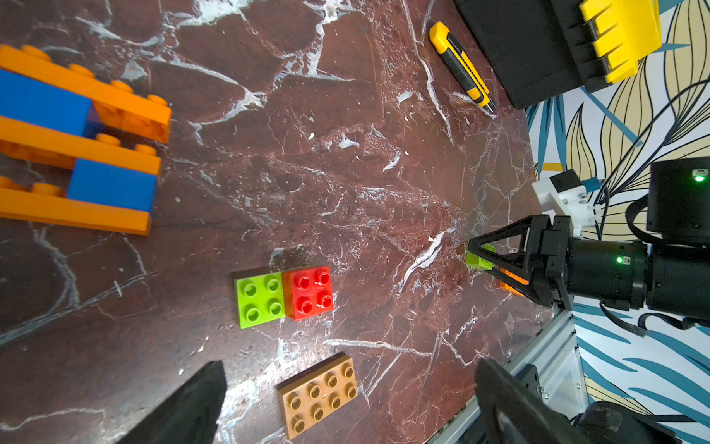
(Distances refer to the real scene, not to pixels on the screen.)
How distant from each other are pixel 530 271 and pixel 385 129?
0.212 meters

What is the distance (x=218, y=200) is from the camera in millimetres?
184

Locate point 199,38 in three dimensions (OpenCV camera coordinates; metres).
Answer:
(-0.114, -0.126, 0.188)

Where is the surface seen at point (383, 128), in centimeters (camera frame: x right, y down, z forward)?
(3.2, -9.7, 29.0)

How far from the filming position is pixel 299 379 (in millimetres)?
204

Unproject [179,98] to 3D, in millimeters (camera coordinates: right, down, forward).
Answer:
(-121, -79, 176)

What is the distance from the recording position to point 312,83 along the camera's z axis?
0.793ft

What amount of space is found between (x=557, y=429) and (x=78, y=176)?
0.201 m

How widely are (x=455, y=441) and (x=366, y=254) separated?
23.4 centimetres

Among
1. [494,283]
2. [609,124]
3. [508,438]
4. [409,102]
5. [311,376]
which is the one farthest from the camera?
[609,124]

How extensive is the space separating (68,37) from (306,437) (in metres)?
0.296

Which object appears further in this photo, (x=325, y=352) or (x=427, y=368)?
(x=427, y=368)

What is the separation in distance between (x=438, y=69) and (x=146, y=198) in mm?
375

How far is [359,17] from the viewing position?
0.286 metres

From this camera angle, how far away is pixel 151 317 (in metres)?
0.155

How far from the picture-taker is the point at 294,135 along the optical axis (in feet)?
0.738

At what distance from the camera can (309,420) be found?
0.197m

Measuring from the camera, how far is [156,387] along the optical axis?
0.503 ft

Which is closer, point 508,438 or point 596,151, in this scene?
point 508,438

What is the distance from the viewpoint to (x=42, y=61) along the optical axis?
0.386ft

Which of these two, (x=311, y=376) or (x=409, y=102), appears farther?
(x=409, y=102)

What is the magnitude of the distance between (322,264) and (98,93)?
0.563ft

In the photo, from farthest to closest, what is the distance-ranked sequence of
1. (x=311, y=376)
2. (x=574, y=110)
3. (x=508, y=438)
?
(x=574, y=110)
(x=311, y=376)
(x=508, y=438)
